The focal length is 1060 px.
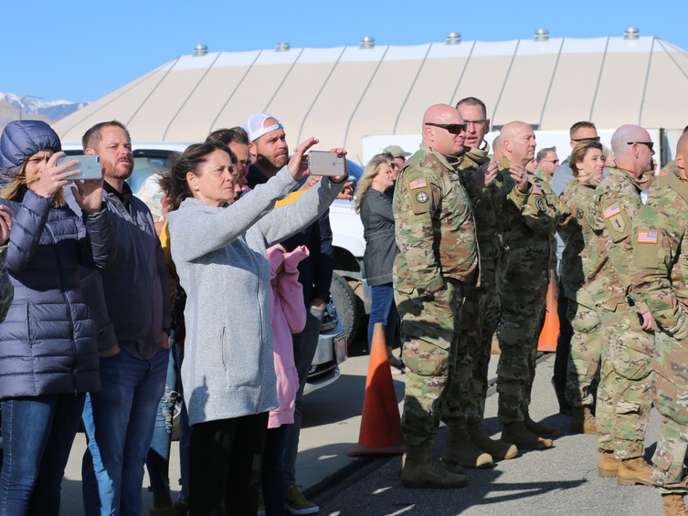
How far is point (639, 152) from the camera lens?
6.77m

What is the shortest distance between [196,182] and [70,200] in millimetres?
525

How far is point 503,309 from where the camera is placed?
7514 millimetres

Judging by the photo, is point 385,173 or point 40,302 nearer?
point 40,302

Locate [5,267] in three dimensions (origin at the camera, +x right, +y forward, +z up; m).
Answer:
(-1.30, 4.14, -0.03)

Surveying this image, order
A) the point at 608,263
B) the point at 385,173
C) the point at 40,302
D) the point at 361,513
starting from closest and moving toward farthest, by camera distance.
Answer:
the point at 40,302
the point at 361,513
the point at 608,263
the point at 385,173

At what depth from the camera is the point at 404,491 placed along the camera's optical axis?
20.9ft

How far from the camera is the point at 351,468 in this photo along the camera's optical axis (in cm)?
690

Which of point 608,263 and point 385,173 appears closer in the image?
point 608,263

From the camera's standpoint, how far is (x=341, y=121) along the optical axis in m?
56.9

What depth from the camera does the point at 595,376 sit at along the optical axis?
7.97 meters

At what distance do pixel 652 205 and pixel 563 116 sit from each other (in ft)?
160

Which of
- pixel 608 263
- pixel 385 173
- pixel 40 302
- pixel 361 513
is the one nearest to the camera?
pixel 40 302

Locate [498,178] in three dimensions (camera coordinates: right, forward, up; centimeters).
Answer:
(104, 713, 54)

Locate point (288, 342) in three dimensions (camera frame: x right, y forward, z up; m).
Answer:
(-0.27, 5.11, -0.40)

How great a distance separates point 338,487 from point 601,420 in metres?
1.73

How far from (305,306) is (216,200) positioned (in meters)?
1.48

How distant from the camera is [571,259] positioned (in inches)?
312

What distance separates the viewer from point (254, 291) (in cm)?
442

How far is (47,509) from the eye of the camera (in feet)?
14.4

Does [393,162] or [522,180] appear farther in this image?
[393,162]

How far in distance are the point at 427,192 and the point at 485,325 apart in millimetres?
1246

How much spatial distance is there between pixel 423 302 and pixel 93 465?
2305mm
